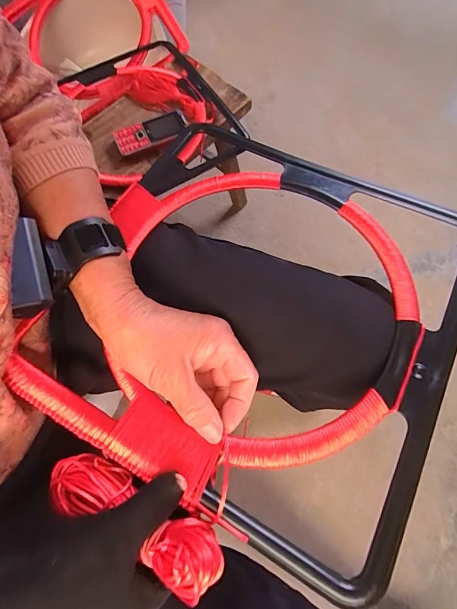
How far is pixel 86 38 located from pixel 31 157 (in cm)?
74.2

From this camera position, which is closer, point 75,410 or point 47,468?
point 75,410

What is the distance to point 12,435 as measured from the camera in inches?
10.93

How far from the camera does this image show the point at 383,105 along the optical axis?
113.2 cm

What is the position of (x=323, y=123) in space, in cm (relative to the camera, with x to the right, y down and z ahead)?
(33.9, -65.8, 121.5)

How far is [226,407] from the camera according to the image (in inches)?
11.12

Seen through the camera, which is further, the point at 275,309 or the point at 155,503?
the point at 275,309

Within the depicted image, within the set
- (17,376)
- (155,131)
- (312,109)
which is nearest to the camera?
(17,376)

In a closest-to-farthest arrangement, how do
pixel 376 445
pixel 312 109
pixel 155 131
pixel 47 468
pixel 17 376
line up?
1. pixel 17 376
2. pixel 47 468
3. pixel 155 131
4. pixel 376 445
5. pixel 312 109

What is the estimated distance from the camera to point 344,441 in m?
0.273

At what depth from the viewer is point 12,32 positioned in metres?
0.252

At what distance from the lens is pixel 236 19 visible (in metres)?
1.339

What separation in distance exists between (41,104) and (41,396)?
0.235m

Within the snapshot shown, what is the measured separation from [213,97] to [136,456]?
0.622 meters

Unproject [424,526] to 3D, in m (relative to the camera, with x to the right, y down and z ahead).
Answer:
(0.375, 0.420, 0.743)

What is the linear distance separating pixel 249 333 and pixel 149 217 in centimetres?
15.5

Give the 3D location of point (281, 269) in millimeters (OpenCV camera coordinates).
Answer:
(50, -36, 338)

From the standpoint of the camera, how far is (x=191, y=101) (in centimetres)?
61.9

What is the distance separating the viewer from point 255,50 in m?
1.285

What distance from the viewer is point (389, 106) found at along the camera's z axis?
112.3 centimetres

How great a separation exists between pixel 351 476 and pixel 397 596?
19.4 cm

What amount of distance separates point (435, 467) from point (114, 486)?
0.747 m

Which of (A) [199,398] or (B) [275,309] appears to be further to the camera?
(B) [275,309]
